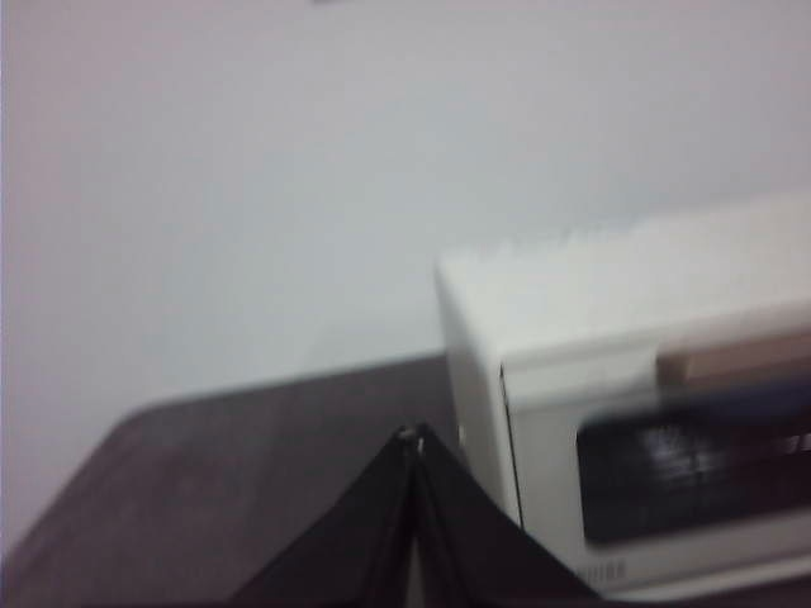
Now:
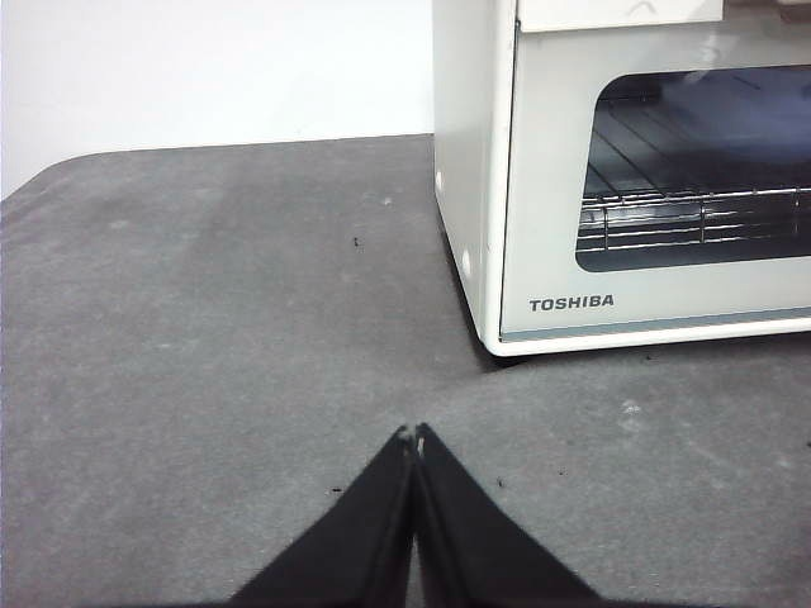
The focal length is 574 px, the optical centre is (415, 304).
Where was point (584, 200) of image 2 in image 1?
[579, 507]
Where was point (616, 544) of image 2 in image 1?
out of view
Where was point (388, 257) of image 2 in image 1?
hidden
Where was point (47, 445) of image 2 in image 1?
out of view
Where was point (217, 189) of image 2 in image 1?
[267, 436]
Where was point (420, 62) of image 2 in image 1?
[432, 303]
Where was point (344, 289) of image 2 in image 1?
hidden
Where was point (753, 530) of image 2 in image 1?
out of view
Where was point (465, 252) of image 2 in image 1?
hidden
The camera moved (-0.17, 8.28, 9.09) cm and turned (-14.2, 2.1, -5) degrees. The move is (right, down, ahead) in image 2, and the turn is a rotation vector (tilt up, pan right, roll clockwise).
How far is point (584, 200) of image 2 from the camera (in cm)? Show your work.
Match in image 1: (579, 507)
Lens distortion: small
Corrected for the turn = (579, 507) rotated by (14.2, -2.1, 5) degrees = (537, 368)
Disparity in y = 368 - 200 = 168 px
Pixels from centre = 368 - 304 = 64 px
Depth = (focal length * move down - pixels from centre * move ahead) / disparity = (574 * 8.28 - 64 * 9.09) / 168 = (4752.72 - 581.76) / 168 = 4170.96 / 168 = 24.8 cm
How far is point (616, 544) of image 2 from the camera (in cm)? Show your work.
Match in image 1: out of view, so can't triangulate
Depth: about 22.9 cm
